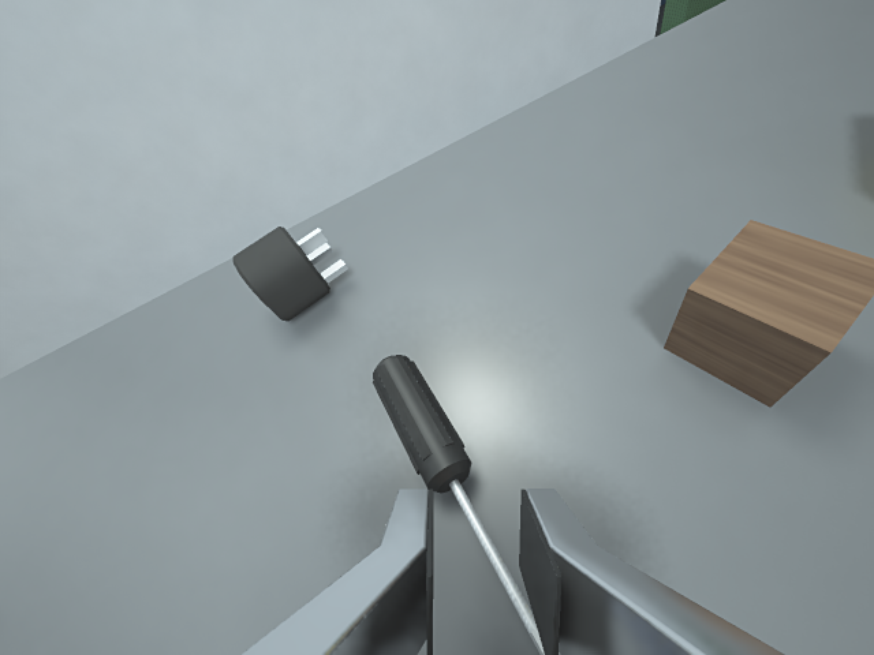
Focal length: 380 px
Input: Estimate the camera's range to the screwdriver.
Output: Approximately 139 mm.
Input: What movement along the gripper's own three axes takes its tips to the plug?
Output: Left 88 mm, then up 65 mm, then forward 115 mm.
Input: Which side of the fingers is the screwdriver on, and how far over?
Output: Left 9 mm.
